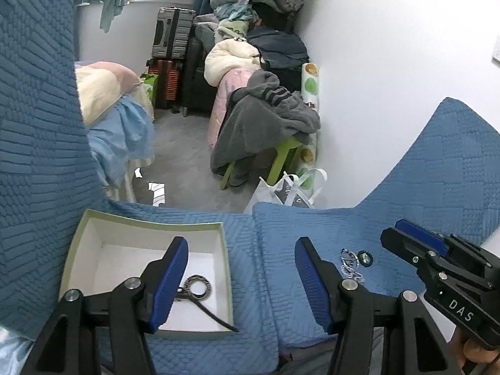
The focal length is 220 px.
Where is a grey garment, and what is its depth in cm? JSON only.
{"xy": [264, 120], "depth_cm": 83.0}
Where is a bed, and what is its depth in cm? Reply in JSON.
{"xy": [114, 120], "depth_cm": 49.1}
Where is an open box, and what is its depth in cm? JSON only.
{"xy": [76, 259], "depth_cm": 25.5}
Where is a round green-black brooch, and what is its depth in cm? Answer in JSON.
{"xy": [365, 258], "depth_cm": 52.2}
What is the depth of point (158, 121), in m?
1.50
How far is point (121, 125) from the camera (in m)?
0.54
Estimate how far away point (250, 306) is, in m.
0.36
